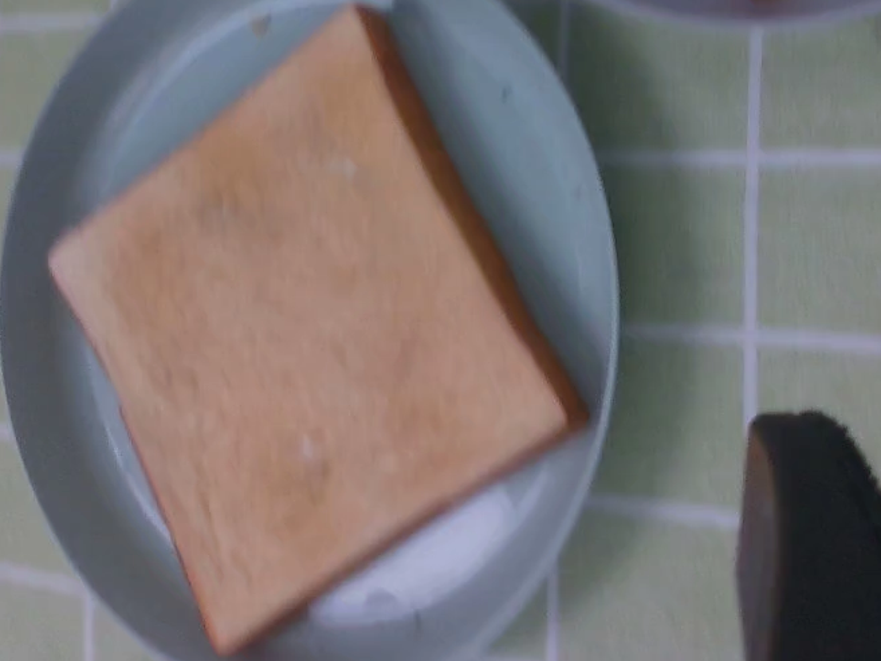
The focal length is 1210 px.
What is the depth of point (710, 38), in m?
0.299
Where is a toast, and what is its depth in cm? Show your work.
Position in the image: (290, 288)
Edge pixels: (196, 138), (403, 536)
Span in the image = √((403 − 196)² + (536 − 138)²) = 449 px
Actual span ≈ 12.1 cm
Distance from the camera = focal length × actual span / span in the image = 1210 × 12.1 / 449 = 32.6 cm
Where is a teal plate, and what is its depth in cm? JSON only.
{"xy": [217, 20], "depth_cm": 35.5}
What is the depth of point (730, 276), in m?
0.292
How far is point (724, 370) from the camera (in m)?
0.291
